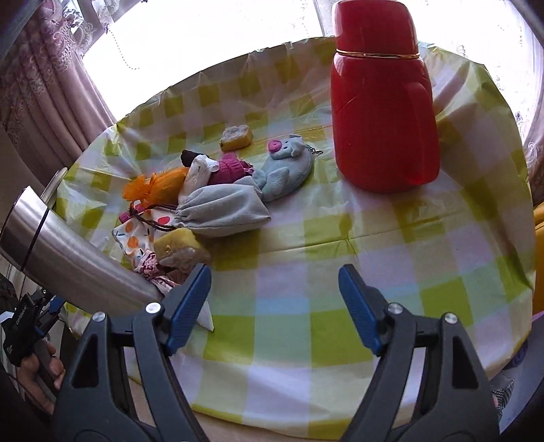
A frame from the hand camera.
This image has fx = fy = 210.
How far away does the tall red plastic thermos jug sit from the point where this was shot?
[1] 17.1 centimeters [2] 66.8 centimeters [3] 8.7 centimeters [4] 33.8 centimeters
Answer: 1
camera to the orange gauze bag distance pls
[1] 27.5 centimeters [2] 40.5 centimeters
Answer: 1
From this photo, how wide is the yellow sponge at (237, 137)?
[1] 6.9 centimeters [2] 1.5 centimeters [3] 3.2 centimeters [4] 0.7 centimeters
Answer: 1
